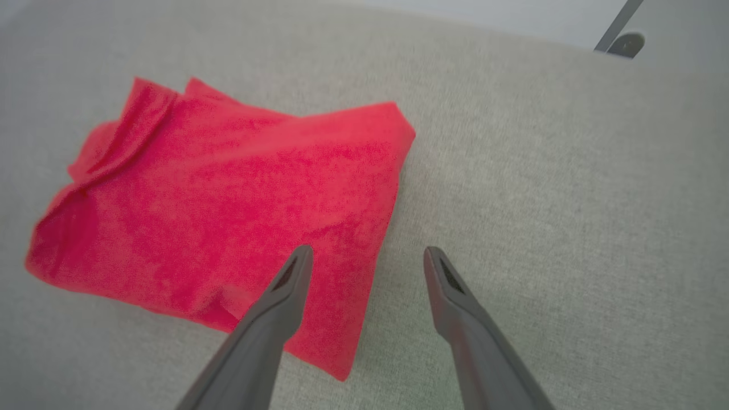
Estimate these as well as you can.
Operator: nearer the camera? point (342, 184) or point (634, 205)
Robot: Point (342, 184), it seems.
Operator: Depth of point (435, 103) from the viewer? I need it in centimetres.
Robot: Roughly 23.8 centimetres from the viewpoint.
Operator: Say the depth of point (213, 314). I need it in centimetres.
Robot: Maybe 15.9 centimetres.
Operator: What distance separates point (561, 149) from the camera? I need it in centimetres.
Robot: Roughly 21.8 centimetres.
Operator: What's the camera depth reading for point (52, 292)? I need it in centimetres.
Robot: Its depth is about 20.4 centimetres.
Operator: What is the distance between the camera and point (492, 154)? I need it in centimetres.
Robot: Roughly 21.7 centimetres from the viewpoint.
